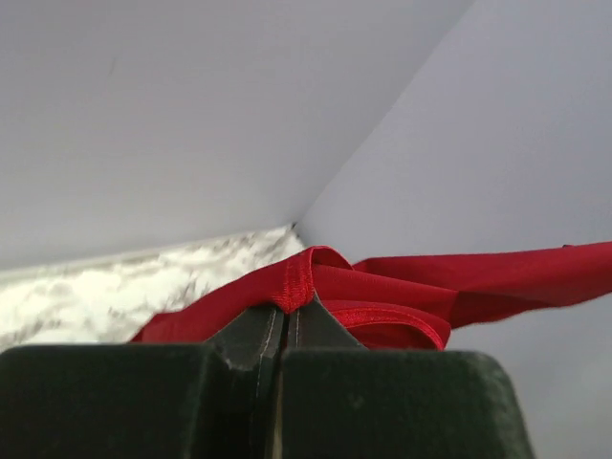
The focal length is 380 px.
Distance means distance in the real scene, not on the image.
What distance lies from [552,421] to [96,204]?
81.8cm

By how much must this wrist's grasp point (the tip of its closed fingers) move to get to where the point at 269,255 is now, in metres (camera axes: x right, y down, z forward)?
(-0.080, 0.029, 0.671)

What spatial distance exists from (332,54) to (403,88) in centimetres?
24.8

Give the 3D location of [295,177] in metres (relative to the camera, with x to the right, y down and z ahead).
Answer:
(-0.028, -0.116, 0.770)

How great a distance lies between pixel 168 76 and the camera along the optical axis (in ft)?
1.365

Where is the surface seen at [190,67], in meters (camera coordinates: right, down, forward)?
(-0.134, -0.190, 0.424)

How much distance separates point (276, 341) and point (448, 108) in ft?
2.364

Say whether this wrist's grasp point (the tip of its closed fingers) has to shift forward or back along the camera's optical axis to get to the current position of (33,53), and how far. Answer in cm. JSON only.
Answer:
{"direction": "forward", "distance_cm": 17.4}

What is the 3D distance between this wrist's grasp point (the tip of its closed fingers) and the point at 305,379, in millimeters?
118

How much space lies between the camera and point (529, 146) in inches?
24.50

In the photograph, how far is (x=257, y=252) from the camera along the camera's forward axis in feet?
2.648

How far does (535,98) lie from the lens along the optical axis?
1.995 feet

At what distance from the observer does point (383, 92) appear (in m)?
0.706

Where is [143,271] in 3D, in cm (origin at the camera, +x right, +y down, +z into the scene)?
(-27.5, 6.2, 62.3)

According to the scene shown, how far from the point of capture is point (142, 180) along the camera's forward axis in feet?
1.713

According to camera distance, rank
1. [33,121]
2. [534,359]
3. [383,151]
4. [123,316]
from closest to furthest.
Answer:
[33,121]
[123,316]
[534,359]
[383,151]

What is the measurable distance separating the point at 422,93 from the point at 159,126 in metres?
0.502

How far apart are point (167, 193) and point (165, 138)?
0.376 ft

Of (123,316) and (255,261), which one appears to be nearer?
(123,316)

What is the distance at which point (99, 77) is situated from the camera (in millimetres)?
373

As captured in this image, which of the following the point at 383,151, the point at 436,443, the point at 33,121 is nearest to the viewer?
the point at 436,443

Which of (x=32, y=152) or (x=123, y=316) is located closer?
(x=32, y=152)

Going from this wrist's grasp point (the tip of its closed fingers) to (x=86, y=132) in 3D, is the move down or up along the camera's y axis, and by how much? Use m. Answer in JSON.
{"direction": "up", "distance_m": 0.132}

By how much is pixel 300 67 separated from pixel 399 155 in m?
0.325

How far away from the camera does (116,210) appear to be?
1.772 feet

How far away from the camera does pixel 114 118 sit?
0.418 metres
